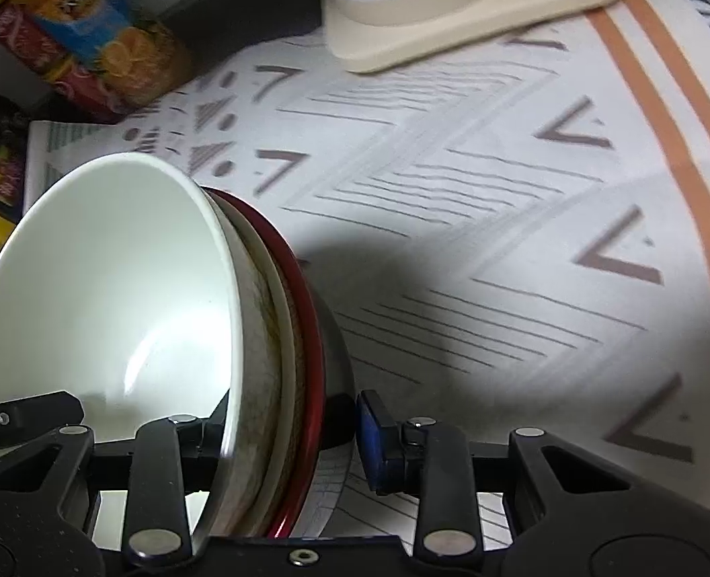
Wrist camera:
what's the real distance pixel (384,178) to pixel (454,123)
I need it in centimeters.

5.3 centimeters.

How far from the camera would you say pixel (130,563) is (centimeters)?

5.0 centimeters.

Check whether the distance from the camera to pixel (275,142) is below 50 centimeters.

Yes.

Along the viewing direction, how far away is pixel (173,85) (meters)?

0.420 meters.

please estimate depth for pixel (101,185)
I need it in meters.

0.144 meters.

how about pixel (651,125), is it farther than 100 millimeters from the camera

Yes.

